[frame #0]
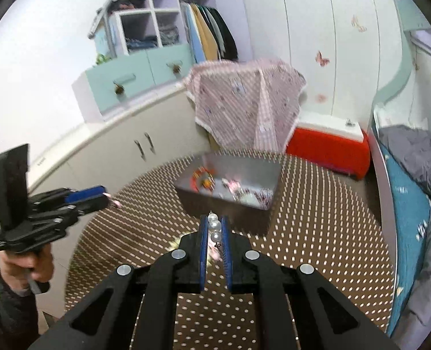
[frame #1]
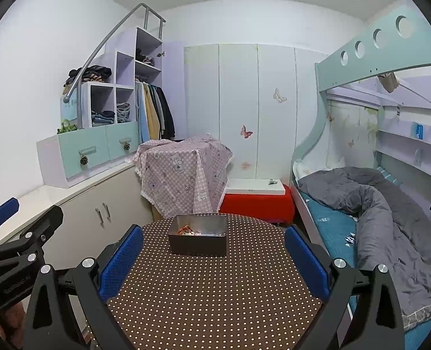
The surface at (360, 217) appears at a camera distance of eighty-two centimetres.
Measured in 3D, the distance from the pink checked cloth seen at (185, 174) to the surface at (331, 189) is one hundred twelve centimetres.
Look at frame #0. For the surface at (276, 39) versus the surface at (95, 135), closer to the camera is the surface at (95, 135).
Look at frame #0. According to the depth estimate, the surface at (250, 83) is eighty-two centimetres from the camera.
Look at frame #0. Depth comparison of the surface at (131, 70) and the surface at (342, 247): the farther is the surface at (131, 70).
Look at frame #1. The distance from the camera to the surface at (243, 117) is one hundred seventy centimetres.
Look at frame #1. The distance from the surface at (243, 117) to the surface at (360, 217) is one hundred thirty-seven centimetres.
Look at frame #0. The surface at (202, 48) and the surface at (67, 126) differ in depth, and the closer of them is the surface at (67, 126).
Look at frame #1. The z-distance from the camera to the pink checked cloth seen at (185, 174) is one hundred seventeen centimetres.
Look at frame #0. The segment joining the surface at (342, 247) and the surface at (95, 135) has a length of eighty-six centimetres.
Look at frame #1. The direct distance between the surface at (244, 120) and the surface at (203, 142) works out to fifty-four centimetres.
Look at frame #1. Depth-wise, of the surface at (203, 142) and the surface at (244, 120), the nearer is the surface at (203, 142).
